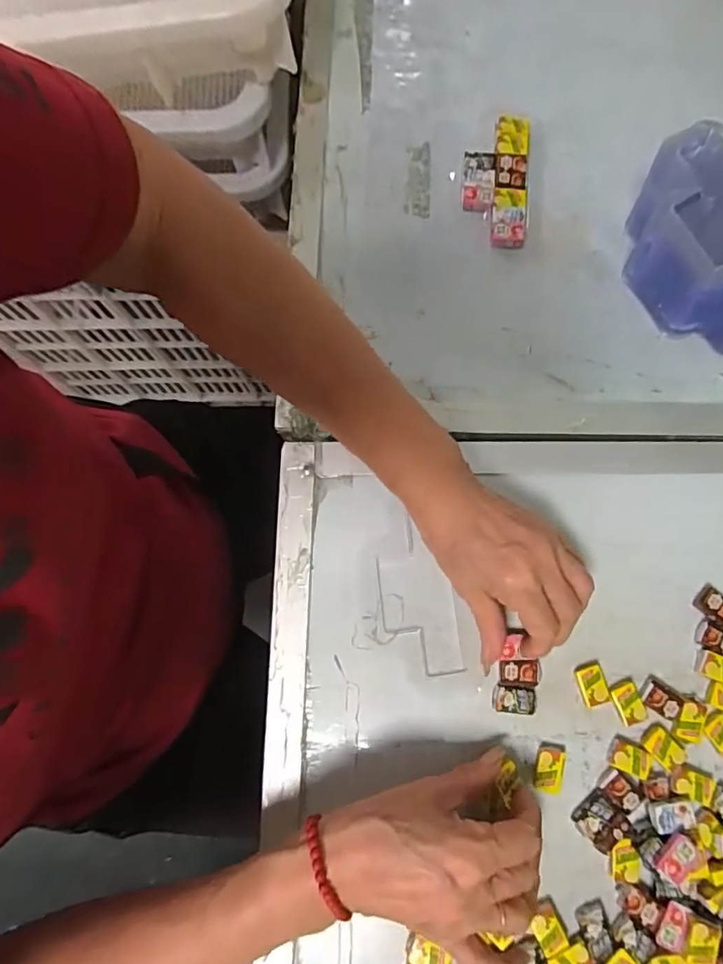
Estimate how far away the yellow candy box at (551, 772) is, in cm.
33.4
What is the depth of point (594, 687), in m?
0.34
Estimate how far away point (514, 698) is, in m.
0.34
